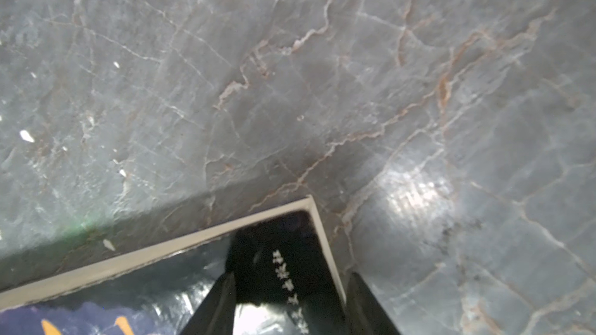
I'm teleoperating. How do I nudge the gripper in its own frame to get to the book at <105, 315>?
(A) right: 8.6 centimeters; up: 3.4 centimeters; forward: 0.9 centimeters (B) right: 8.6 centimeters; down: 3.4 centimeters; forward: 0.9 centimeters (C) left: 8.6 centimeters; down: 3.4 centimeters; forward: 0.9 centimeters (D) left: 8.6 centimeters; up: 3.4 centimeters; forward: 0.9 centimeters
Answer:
(C) left: 8.6 centimeters; down: 3.4 centimeters; forward: 0.9 centimeters
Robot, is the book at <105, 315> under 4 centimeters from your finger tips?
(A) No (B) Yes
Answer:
(A) No
